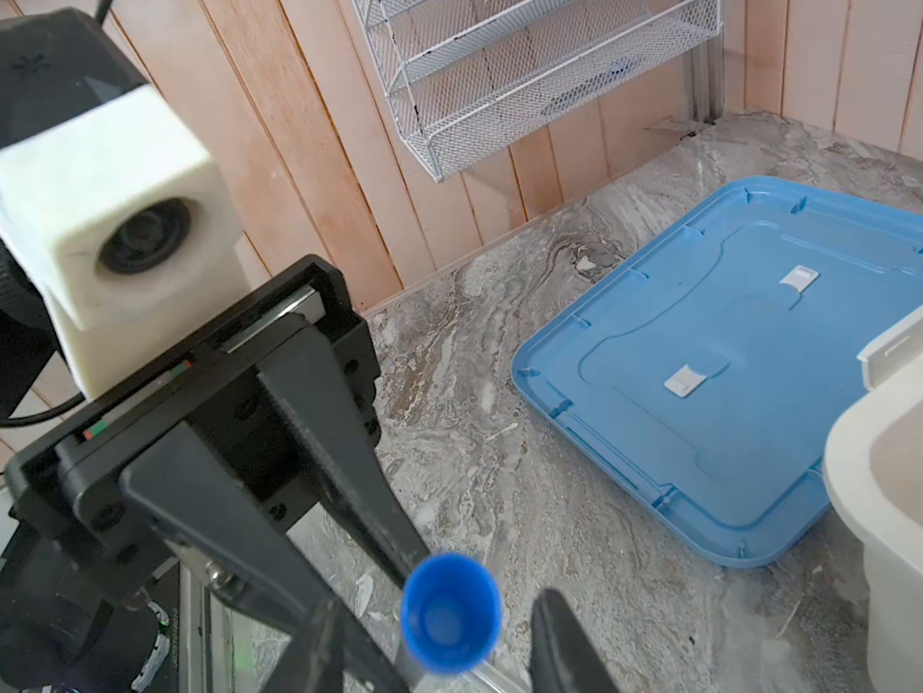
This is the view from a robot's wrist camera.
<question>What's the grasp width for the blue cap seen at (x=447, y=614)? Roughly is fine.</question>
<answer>16 millimetres.</answer>
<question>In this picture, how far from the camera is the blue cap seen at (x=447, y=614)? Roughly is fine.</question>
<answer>88 millimetres.</answer>
